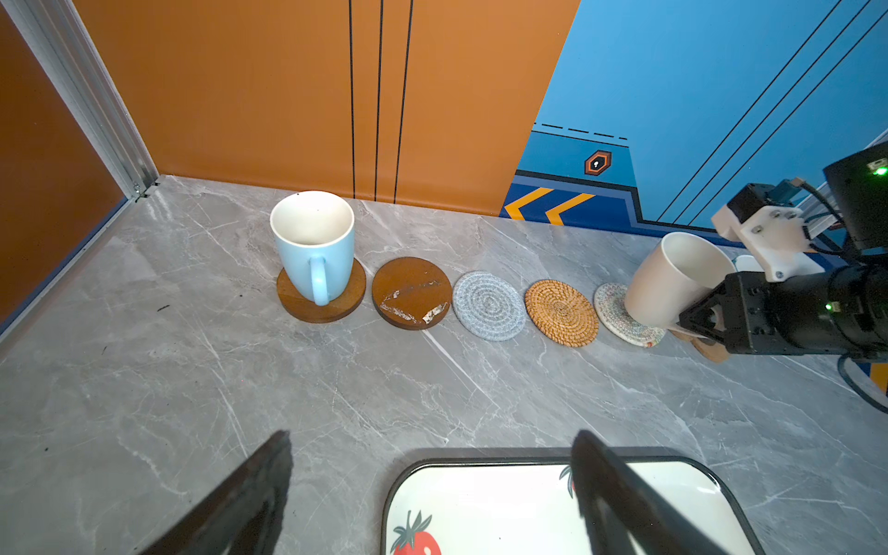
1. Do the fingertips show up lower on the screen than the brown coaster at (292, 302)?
yep
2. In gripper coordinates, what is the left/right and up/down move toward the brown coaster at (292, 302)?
left 16.6 cm; down 11.3 cm
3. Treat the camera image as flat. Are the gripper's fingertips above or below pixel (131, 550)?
above
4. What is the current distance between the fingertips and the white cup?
38.0 cm
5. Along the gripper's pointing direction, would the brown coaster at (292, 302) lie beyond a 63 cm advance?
nope
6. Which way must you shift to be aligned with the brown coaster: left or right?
left
